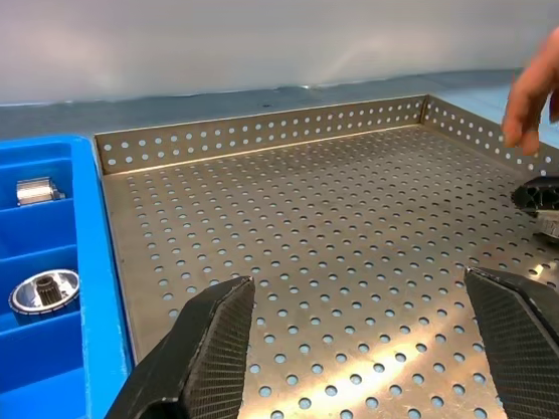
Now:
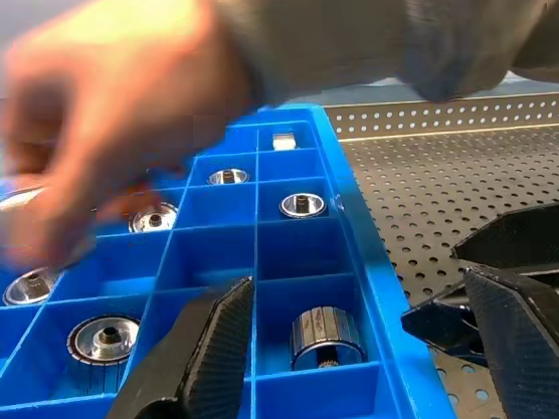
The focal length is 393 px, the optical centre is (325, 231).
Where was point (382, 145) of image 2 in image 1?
[184, 172]
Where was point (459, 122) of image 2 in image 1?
[271, 137]
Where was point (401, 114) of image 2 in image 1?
[203, 134]
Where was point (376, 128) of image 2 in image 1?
[175, 152]
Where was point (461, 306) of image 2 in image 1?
on the gripper
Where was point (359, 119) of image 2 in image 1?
[151, 144]
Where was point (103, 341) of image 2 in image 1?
out of view
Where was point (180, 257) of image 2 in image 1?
out of view
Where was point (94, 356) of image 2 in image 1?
out of view
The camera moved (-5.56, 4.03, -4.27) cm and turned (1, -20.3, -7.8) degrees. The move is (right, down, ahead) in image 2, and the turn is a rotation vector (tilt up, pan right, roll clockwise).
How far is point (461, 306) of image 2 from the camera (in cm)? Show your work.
Same point in image 1: it moves with the camera, so can't triangulate
Depth by eye ≈ 10.6 cm
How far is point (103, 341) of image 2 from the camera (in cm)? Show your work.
Same point in image 1: out of view, so can't triangulate
Depth by eye ≈ 17.2 cm
